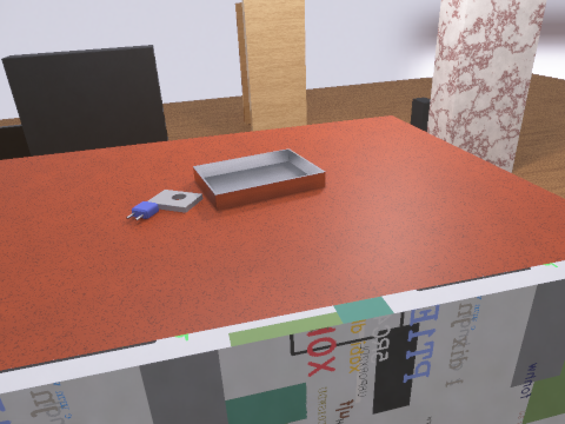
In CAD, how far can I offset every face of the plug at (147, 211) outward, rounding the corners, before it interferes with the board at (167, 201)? 0.8 cm
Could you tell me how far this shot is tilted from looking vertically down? 64 degrees
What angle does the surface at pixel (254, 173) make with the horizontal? 2 degrees
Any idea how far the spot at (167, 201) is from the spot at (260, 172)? 21.5 cm
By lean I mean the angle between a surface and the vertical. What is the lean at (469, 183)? 90 degrees
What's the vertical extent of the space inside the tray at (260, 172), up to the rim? 2.7 cm
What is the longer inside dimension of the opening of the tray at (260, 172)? 20.7 cm
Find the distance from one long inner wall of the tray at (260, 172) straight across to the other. 15.5 cm
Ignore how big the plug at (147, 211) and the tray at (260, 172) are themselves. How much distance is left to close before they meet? 9.2 cm
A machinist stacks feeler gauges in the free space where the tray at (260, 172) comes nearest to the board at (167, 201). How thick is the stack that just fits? 0.9 cm
